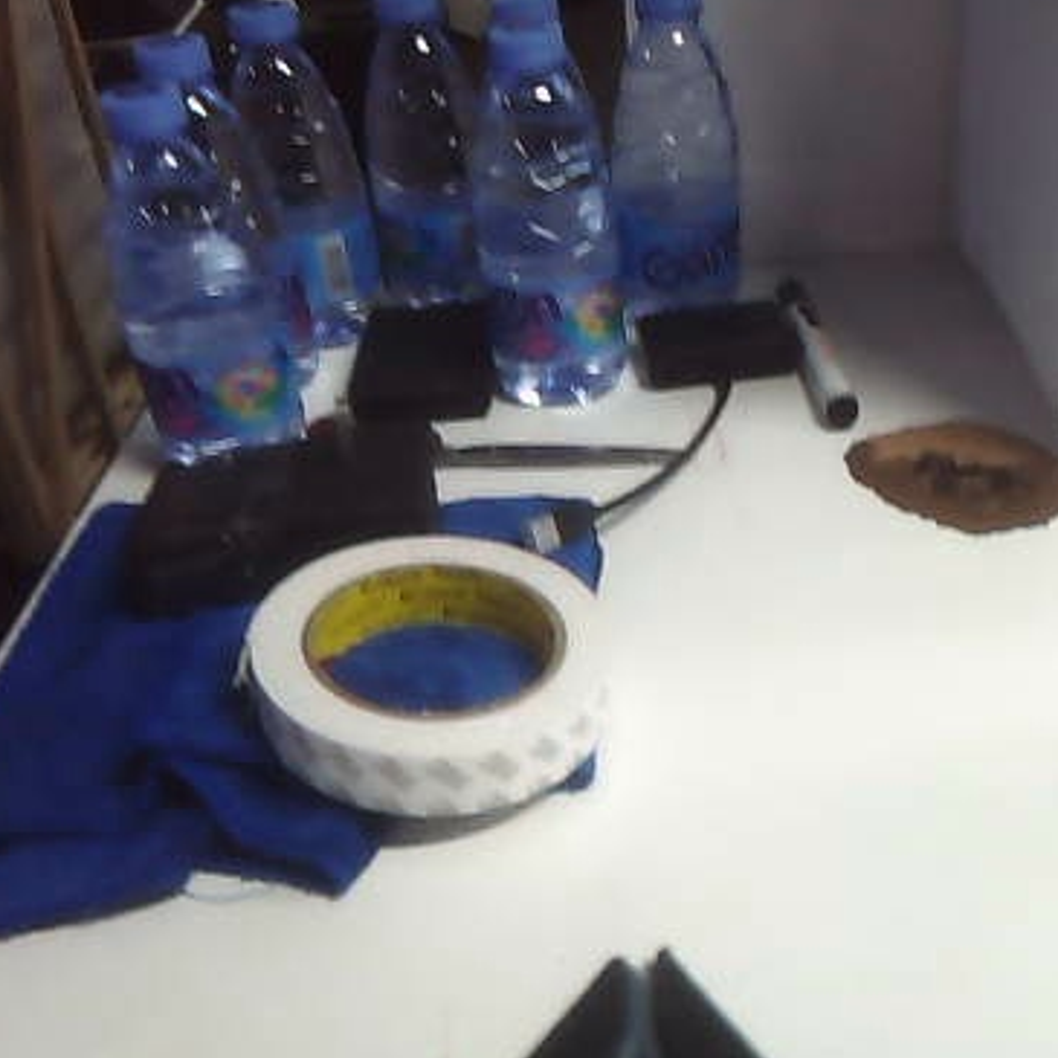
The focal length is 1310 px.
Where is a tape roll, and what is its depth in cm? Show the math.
Pixel: (384, 757)
Edges: (250, 676), (601, 676)
Size in pixels = 601 - 250 = 351 px
Actual size: about 11.0 cm
Distance = focal length * actual size / size in pixels = 1310 * 11.0 / 351 = 41.1 cm
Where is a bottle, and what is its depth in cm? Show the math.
Pixel: (537, 160)
Edges: (476, 200), (606, 187)
Size in pixels = sqrt((606 - 476)^2 + (200 - 187)^2) = 131 px
Actual size: about 6.0 cm
Distance = focal length * actual size / size in pixels = 1310 * 6.0 / 131 = 60.0 cm
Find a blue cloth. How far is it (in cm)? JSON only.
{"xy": [111, 772], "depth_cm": 44.0}
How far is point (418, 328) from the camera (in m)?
0.68
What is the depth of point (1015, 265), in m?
0.64
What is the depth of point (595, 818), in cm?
42.3
